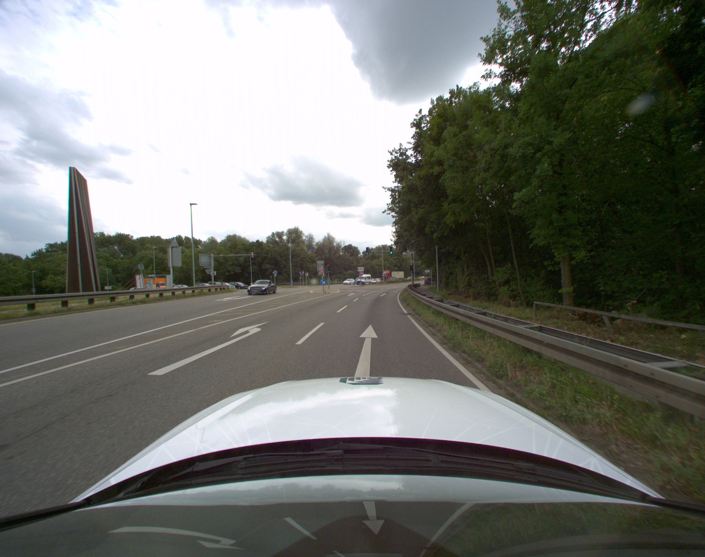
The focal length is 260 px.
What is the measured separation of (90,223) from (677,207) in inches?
1656

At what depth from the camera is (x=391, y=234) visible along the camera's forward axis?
31.9 meters

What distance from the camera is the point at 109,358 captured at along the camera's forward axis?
484cm

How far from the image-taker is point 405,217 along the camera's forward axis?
17.3m

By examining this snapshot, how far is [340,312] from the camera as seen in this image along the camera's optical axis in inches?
474

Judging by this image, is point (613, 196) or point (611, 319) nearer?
point (611, 319)

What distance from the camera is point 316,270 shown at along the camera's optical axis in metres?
77.8

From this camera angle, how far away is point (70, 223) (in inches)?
974

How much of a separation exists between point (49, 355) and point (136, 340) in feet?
4.60

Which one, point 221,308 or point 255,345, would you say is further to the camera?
point 221,308

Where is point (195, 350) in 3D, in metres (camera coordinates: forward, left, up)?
(5.44, 3.34, -1.50)

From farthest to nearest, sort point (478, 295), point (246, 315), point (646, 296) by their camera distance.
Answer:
1. point (478, 295)
2. point (246, 315)
3. point (646, 296)

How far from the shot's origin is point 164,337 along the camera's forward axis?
665 cm

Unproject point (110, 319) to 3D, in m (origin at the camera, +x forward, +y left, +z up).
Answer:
(9.80, 9.18, -1.56)

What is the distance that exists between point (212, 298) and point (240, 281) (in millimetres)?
59697

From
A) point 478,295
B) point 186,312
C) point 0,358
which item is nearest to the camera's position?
point 0,358

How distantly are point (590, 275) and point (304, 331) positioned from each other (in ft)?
45.2

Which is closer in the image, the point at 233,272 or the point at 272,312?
the point at 272,312

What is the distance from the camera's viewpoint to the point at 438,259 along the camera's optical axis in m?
29.4

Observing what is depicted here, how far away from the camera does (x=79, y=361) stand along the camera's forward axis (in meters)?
4.71

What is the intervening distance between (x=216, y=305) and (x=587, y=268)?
62.6 ft

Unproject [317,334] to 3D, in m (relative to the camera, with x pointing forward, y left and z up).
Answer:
(7.06, 1.06, -1.53)

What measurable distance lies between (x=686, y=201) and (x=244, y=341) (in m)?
12.2
